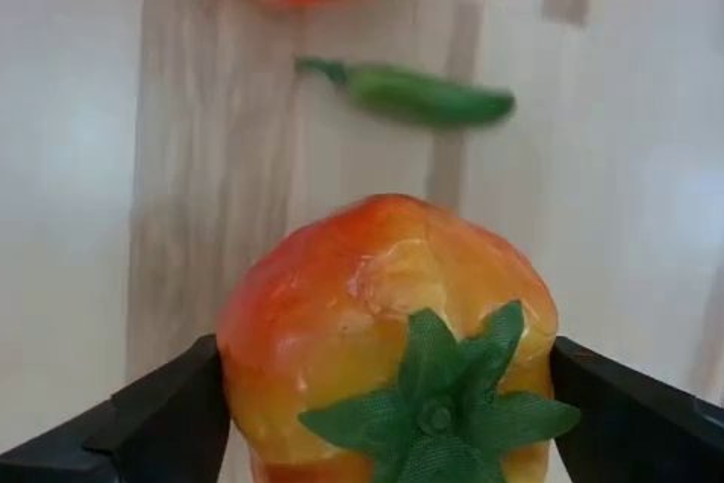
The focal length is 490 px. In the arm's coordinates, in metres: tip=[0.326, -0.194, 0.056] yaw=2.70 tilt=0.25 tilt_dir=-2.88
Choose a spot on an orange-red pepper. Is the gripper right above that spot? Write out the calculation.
Orange-red pepper: pixel (382, 349)
Spot straight below the gripper: (387, 363)
Gap right in the picture: about -0.008 m
Gap up in the picture: about 0.012 m
Picture right, in the arm's axes = (cos(yaw), sin(yaw)) = (cos(2.70), sin(2.70)) = (-0.904, 0.427)
Picture up, in the arm's axes = (-sin(yaw), cos(yaw)) = (-0.427, -0.904)
Move = gap right * picture right + gap up * picture up = -0.008 * (-0.904, 0.427) + 0.012 * (-0.427, -0.904) = (0.002, -0.014) m
Target = tip + move = (0.326, -0.194) + (0.002, -0.014) = (0.328, -0.208) m
Length of the move = sqrt(0.002^2 + (-0.014)^2) = 0.014 m
Lined up (within 0.02 m)? 0.014 < 0.02, so yes
